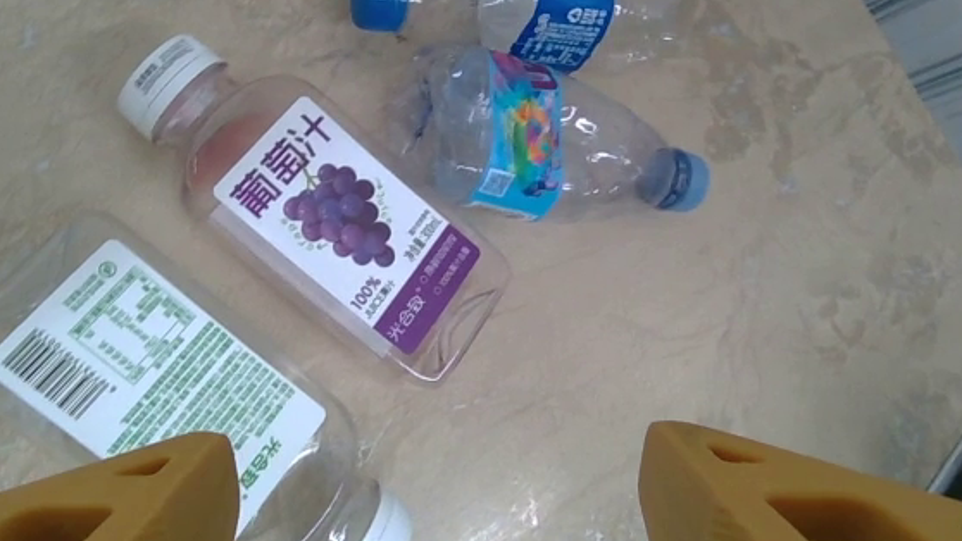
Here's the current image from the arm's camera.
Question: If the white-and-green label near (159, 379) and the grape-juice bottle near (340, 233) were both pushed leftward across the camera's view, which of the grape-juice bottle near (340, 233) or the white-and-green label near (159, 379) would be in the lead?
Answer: The white-and-green label

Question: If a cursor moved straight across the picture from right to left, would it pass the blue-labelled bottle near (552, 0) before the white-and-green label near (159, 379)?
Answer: Yes

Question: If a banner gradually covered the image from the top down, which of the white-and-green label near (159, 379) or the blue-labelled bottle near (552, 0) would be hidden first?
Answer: The blue-labelled bottle

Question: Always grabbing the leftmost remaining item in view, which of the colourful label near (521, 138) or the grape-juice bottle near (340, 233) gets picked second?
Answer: The colourful label

